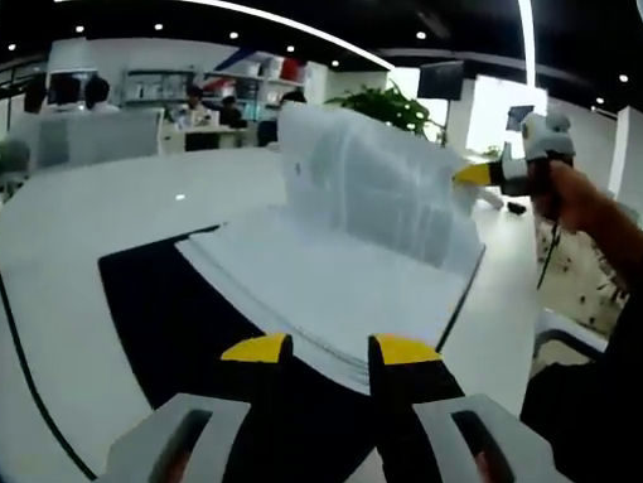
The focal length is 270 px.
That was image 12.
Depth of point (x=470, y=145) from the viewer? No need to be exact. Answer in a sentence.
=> Its depth is about 4.2 m.
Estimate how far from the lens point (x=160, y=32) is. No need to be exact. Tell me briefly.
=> About 3.0 m from the camera.
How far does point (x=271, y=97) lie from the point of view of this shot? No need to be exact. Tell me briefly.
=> 4.9 m or so.
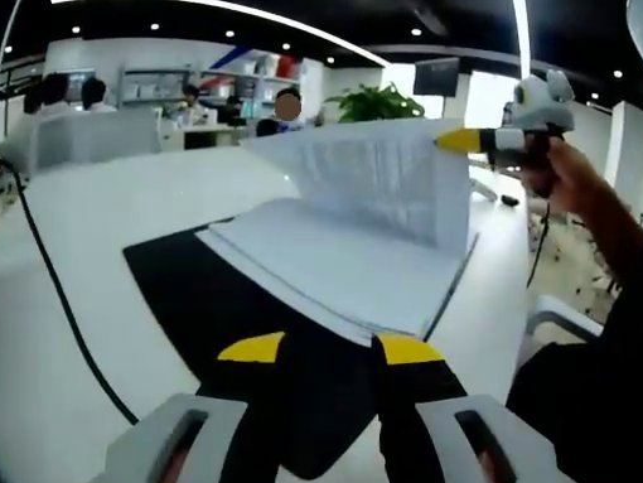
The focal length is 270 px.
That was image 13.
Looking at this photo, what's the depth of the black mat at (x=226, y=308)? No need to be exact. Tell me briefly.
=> Roughly 0.2 m.
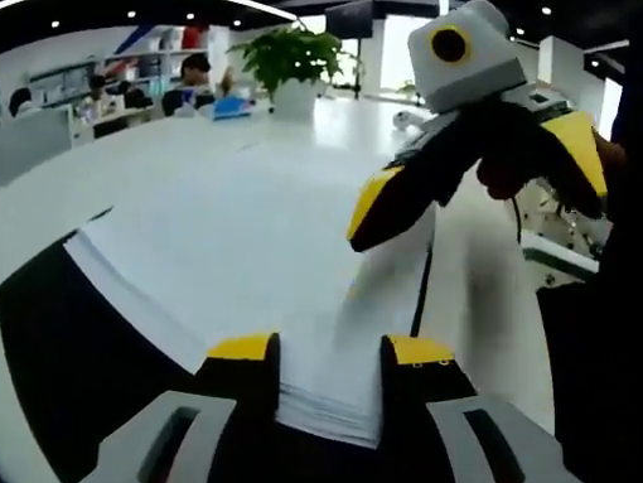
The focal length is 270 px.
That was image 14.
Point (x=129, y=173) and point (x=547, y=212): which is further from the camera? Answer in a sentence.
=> Point (x=547, y=212) is more distant.
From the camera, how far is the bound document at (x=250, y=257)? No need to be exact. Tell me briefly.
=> Estimated at 0.2 m.
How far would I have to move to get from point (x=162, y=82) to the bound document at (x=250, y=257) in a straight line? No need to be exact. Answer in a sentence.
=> I get 4.4 m.
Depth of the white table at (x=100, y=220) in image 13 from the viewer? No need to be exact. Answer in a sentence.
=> That's 0.3 m.
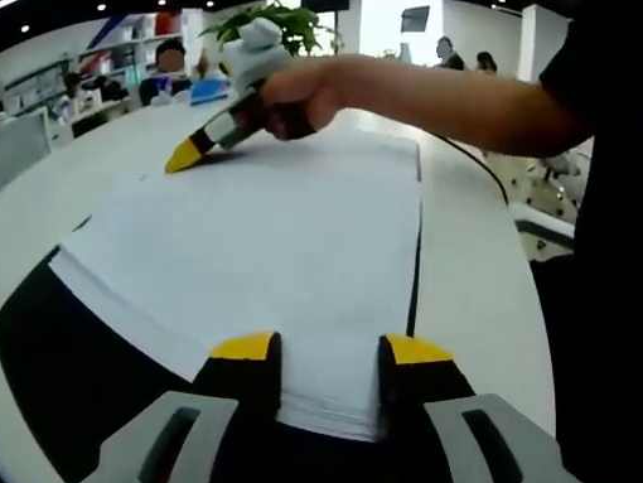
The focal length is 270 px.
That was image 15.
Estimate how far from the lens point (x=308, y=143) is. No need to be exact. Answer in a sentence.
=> The depth is 0.3 m.
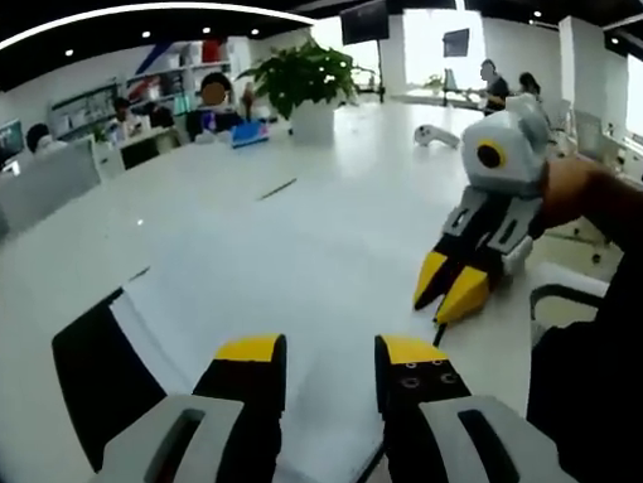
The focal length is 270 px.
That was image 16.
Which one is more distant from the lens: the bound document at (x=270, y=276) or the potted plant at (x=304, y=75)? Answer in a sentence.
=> The potted plant lies farther out.
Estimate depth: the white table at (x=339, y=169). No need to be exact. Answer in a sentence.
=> The depth is 0.5 m.
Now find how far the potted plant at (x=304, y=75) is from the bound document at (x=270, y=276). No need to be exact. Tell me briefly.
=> About 0.6 m apart.
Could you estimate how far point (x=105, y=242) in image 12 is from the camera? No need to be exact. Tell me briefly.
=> 0.3 m, roughly.
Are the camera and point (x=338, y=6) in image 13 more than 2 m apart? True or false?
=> true
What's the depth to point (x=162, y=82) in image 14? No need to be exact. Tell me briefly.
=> About 3.0 m from the camera.
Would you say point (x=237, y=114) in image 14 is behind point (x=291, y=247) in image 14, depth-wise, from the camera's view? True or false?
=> true
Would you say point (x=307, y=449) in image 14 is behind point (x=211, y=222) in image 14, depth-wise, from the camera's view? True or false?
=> false
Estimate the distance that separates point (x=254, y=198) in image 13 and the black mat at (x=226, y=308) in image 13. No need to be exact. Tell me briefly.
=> roughly 0.3 m
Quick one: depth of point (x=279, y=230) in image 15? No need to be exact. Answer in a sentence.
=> That's 0.2 m.
